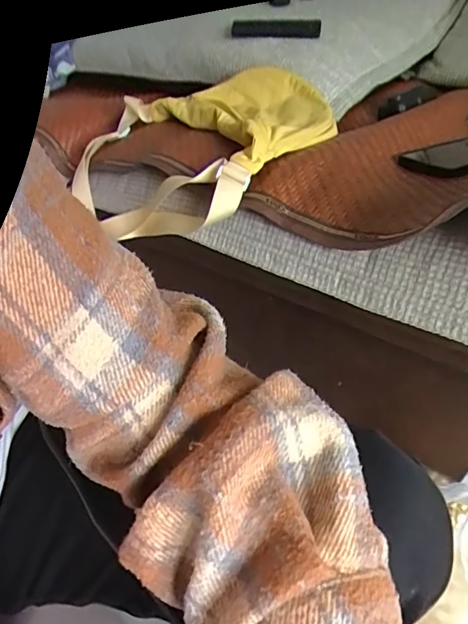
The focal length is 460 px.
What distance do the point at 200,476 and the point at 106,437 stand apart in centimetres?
6.0

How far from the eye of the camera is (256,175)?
1.883 feet

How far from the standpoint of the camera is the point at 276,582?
0.169 metres

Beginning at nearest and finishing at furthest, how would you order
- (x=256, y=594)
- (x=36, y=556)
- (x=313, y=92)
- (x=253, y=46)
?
(x=256, y=594) → (x=36, y=556) → (x=313, y=92) → (x=253, y=46)

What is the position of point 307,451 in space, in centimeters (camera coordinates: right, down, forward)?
(3.2, 6.0, 19.7)

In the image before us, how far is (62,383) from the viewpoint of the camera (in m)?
0.200

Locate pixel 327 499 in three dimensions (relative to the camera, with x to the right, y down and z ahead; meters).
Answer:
(0.038, 0.077, 0.187)

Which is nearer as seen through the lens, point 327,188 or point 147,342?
point 147,342

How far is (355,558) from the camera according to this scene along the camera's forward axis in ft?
0.583

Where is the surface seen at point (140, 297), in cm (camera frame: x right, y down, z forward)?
(-4.4, -0.7, 21.6)

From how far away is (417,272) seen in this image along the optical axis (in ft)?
1.501

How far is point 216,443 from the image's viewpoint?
0.609 feet

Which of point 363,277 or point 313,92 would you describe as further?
point 313,92

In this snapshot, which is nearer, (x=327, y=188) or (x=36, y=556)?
(x=36, y=556)

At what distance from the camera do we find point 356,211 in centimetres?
51.0

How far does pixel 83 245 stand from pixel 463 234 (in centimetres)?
37.6

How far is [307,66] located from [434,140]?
249 millimetres

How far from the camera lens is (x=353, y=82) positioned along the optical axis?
75.6 cm

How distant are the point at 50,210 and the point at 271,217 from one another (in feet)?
1.217

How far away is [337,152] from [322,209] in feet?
0.347

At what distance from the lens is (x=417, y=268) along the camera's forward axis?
1.503 ft

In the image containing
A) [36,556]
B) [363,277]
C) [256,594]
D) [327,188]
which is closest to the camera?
[256,594]

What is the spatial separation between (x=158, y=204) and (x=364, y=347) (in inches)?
13.49
